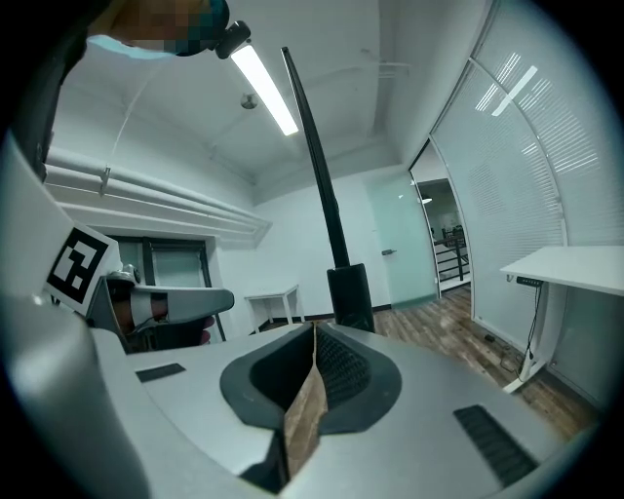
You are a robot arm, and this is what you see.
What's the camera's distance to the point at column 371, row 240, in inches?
93.3
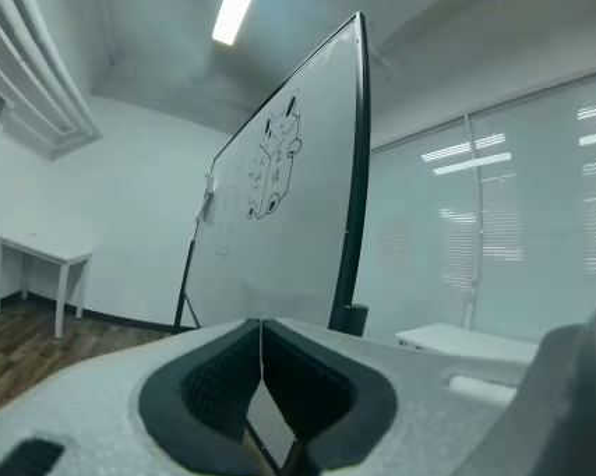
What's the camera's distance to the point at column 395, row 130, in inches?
77.3
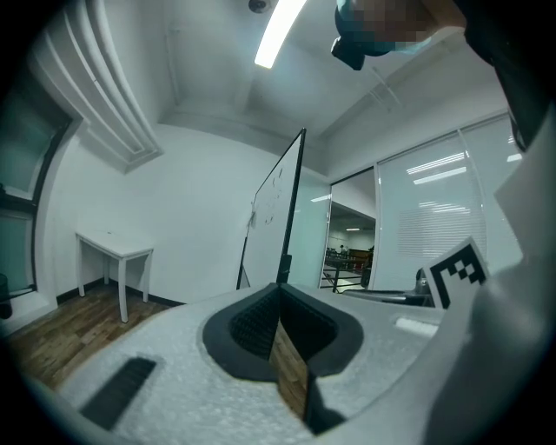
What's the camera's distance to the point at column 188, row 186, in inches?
59.2
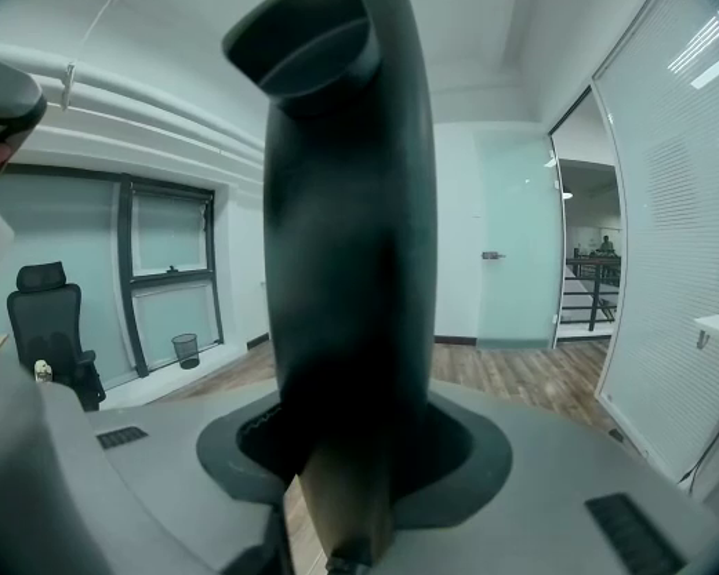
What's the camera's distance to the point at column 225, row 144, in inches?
51.0
